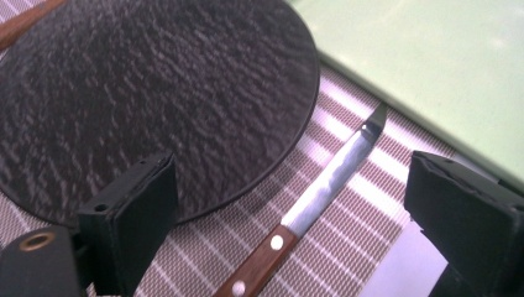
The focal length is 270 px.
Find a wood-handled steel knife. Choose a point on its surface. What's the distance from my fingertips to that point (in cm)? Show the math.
Where the fingertips would meet: pixel (285, 166), depth ≈ 11.4 cm
Wood-handled steel knife: pixel (309, 207), depth ≈ 14.9 cm
Ahead = object depth - fingertip depth = 14.9 - 11.4 = 3.5 cm
Right of the fingertips ≈ 1.7 cm
Down from the fingertips ≈ 2.5 cm
Straight-line distance = sqrt(ahead^2 + right^2 + down^2) = sqrt(3.5^2 + 1.7^2 + 2.5^2) = 4.6 cm
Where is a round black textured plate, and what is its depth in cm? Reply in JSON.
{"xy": [153, 93], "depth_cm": 17.7}
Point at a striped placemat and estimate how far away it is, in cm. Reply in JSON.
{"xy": [345, 246], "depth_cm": 14.0}
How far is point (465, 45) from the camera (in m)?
0.197
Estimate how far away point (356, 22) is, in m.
0.211
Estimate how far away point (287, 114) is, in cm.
15.6
